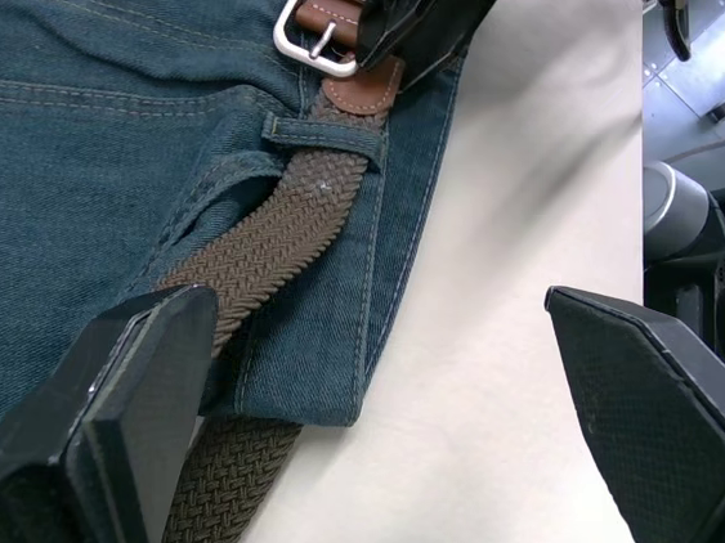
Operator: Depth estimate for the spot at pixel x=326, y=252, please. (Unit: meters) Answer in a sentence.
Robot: In this image, the depth of the spot at pixel x=326, y=252 is roughly 0.166 m.
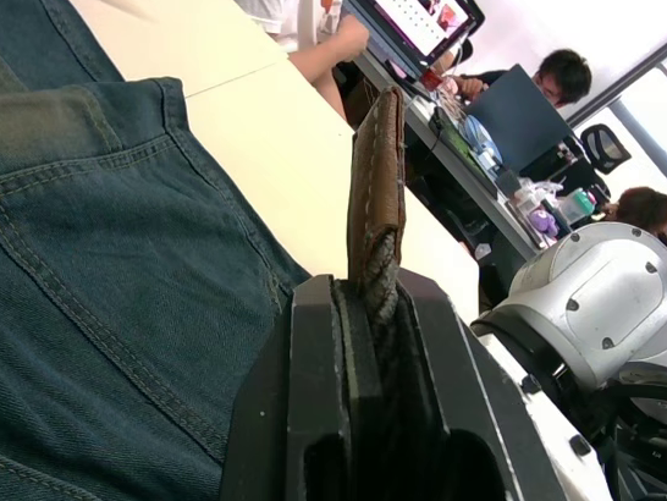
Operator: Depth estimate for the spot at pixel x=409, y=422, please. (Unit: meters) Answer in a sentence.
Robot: In this image, the depth of the spot at pixel x=409, y=422 is roughly 0.061 m.
